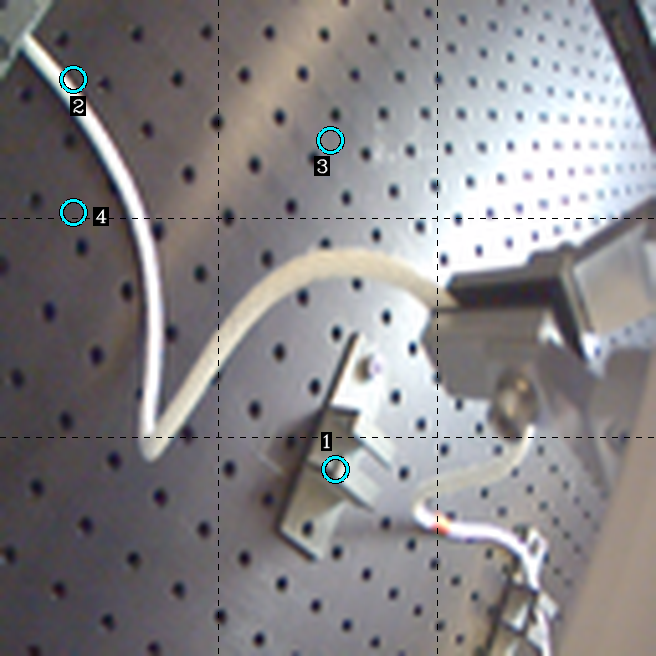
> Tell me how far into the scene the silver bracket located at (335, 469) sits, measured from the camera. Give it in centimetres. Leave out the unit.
24.7
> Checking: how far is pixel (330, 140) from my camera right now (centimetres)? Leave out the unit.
27.9
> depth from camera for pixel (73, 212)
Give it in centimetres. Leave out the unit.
20.3
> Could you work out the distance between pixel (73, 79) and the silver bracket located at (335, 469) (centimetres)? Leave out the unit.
17.5
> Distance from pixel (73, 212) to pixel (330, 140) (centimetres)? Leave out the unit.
13.5
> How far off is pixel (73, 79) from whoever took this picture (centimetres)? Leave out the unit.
20.1
